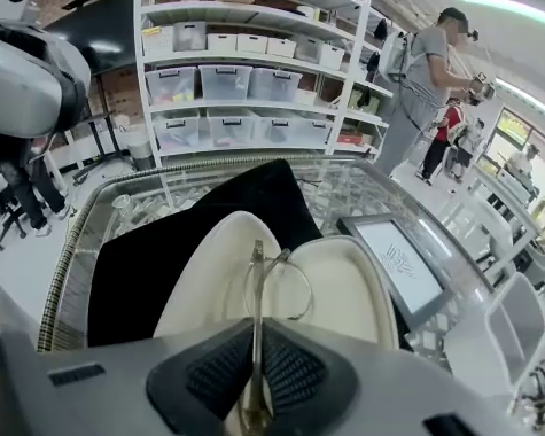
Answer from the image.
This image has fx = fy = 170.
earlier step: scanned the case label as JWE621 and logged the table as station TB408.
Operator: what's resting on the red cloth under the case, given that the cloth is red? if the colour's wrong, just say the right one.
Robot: black
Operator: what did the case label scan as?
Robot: the case label scanned as JWE621.
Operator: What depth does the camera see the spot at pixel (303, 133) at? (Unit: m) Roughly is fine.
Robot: roughly 1.8 m
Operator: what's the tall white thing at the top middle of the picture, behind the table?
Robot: a shelving unit with storage bins
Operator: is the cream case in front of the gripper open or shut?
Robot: it's open.
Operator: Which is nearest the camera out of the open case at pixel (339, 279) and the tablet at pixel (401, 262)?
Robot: the open case
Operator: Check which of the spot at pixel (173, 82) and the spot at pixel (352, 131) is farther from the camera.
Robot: the spot at pixel (352, 131)
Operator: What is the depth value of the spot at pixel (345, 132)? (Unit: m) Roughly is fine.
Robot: roughly 2.2 m
